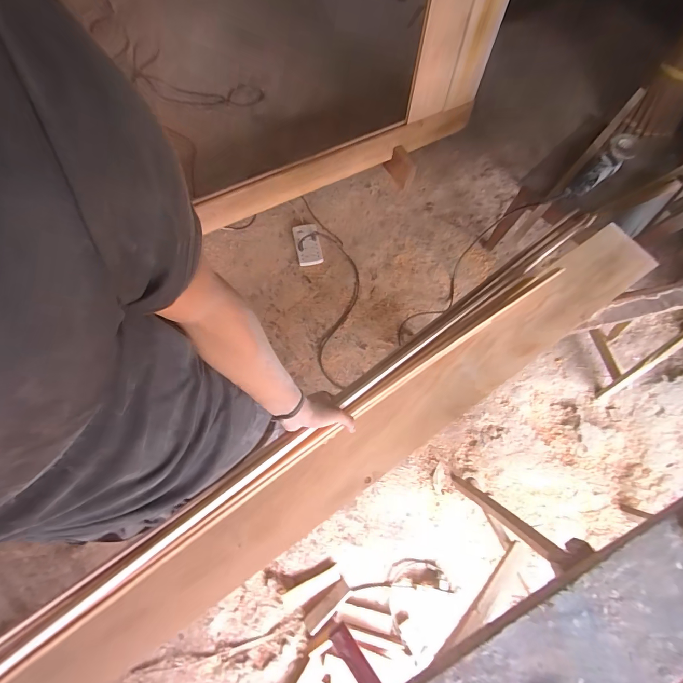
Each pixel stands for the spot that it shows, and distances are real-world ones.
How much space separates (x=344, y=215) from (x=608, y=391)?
1.37 meters

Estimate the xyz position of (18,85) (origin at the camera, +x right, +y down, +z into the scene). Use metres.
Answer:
(-0.090, -0.071, 0.099)

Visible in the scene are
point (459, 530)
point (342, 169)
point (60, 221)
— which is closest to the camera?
point (60, 221)

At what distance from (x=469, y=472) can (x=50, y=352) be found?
1451 mm

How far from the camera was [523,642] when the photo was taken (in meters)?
0.64

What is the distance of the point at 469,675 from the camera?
0.62 m

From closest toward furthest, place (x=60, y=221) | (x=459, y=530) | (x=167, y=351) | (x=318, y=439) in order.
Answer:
(x=60, y=221) → (x=167, y=351) → (x=318, y=439) → (x=459, y=530)

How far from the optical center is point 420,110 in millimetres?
1690

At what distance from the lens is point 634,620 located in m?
0.65

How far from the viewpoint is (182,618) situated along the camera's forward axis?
2.011ft

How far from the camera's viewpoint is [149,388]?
0.34 m

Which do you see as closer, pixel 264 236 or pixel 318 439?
pixel 318 439

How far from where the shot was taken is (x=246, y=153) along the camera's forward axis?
6.275ft

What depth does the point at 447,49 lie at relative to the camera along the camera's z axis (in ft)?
4.75

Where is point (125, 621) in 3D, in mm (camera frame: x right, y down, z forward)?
(-370, 480, 609)

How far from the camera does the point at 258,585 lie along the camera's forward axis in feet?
4.00

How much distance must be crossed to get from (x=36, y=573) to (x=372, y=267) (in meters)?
1.68

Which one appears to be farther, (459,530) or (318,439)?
(459,530)

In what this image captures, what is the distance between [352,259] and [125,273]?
1.53 metres

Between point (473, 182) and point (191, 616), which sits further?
point (473, 182)

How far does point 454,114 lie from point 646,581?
183.4cm

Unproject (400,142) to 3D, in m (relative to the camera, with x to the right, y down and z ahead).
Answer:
(0.275, -0.931, 1.661)

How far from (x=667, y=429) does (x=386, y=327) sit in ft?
3.87
